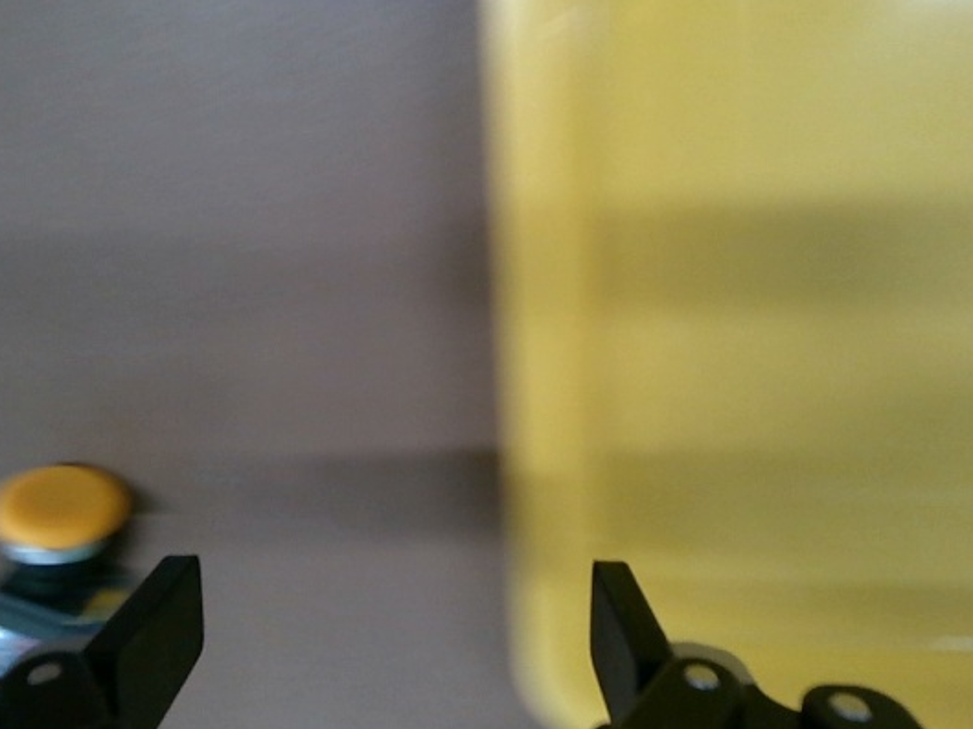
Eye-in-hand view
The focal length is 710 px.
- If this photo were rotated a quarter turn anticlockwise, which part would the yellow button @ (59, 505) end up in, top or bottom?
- Bottom.
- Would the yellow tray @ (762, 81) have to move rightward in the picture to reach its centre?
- No.
